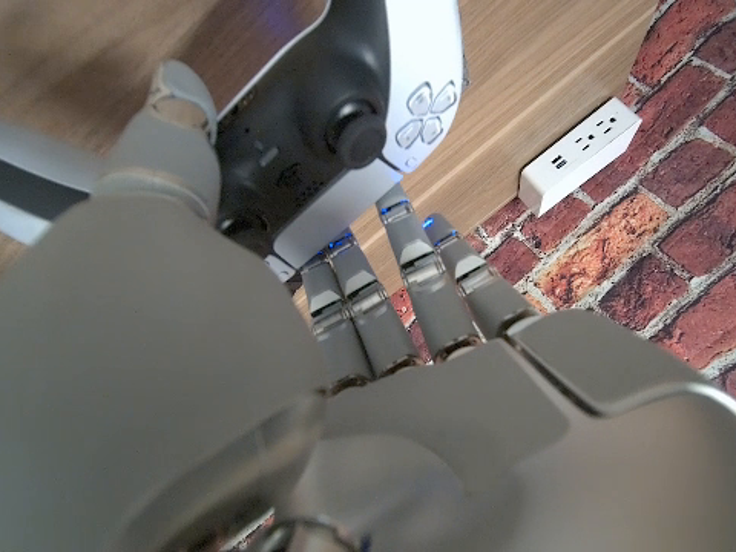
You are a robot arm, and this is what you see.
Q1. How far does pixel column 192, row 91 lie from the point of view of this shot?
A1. Approximately 0.093 m

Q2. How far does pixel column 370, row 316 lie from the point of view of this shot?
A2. Approximately 0.113 m

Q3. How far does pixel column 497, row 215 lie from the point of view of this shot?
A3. Approximately 0.512 m

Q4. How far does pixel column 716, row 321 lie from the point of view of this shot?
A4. Approximately 0.377 m

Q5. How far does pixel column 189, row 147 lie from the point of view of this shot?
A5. Approximately 0.080 m

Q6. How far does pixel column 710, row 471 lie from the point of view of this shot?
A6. Approximately 0.046 m

